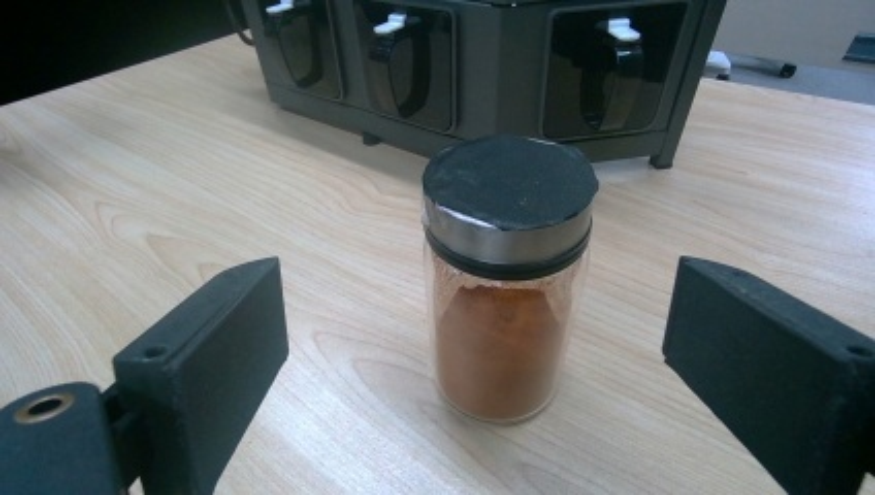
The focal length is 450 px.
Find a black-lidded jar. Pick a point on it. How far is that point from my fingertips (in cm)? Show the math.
Where the fingertips would meet: at (472, 274), depth ≈ 11.2 cm
Black-lidded jar: at (508, 184), depth ≈ 15.1 cm
Ahead = object depth - fingertip depth = 15.1 - 11.2 = 3.9 cm
Right of the fingertips ≈ 1.5 cm
Down from the fingertips ≈ -2.8 cm
Straight-line distance = √(ahead² + right² + down²) = √(3.9² + 1.5² + (-2.8)²) = 5.0 cm
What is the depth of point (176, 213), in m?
0.344
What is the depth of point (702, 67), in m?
0.304
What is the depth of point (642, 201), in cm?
33.8
